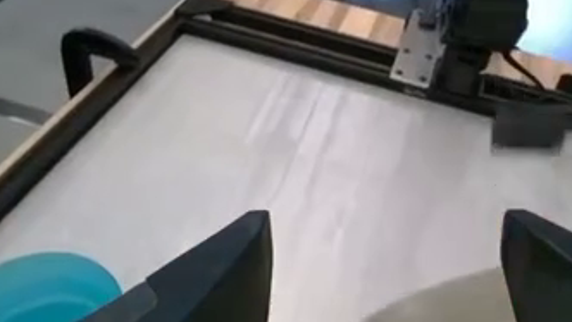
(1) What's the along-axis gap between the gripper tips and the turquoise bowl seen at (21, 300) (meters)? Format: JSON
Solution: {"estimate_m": 0.24}
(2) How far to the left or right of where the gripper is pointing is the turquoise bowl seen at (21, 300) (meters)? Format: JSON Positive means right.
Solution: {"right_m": -0.24}
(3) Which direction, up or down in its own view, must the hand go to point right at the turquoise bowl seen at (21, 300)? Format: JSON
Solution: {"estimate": "down"}
